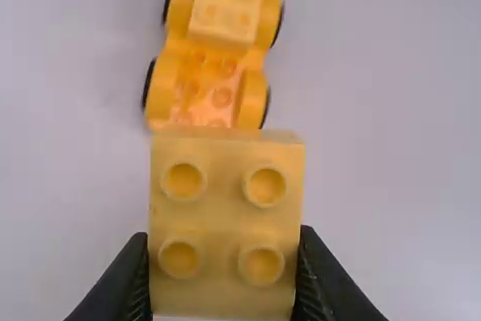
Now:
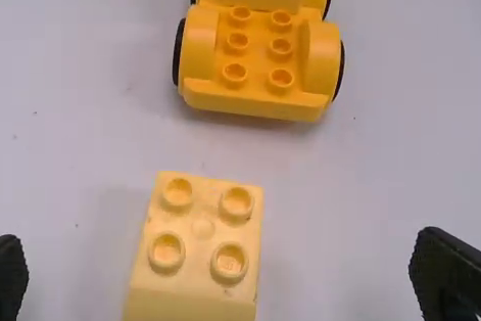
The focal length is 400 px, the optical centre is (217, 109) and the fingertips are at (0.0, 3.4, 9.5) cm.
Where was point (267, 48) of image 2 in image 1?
[213, 95]
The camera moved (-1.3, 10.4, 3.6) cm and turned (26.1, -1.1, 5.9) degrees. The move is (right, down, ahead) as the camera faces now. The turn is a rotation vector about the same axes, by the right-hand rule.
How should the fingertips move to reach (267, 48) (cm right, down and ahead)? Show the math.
In image 1: (213, 95)
Lens distortion: small
Corrected for the turn = (213, 95) rotated by (-26.1, 1.1, -5.9) degrees = (229, 288)
Parallax in y = 288 − 48 = 240 px
Pixels from centre = 288 − 109 = 179 px
Depth = (focal length × move down − pixels from centre × move ahead) ÷ parallax = (400 × 10.4 − 179 × 3.6) ÷ 240 = (4160 − 644.4) ÷ 240 = 3515.6 ÷ 240 = 14.6 cm
Right of the camera = (x − centre x) × depth ÷ focal length = (267 − 217) × 14.6 ÷ 400 = 1.8 cm
Down from the camera = (y − centre y) × depth ÷ focal length = (48 − 109) × 14.6 ÷ 400 = -2.2 cm
From the fingertips = (right, down, depth) − fingertips = (1.8, -2.2, 14.6) − (0.0, 3.4, 9.5) = (1.8, -5.6, 5.1) cm
Between the fingers? no
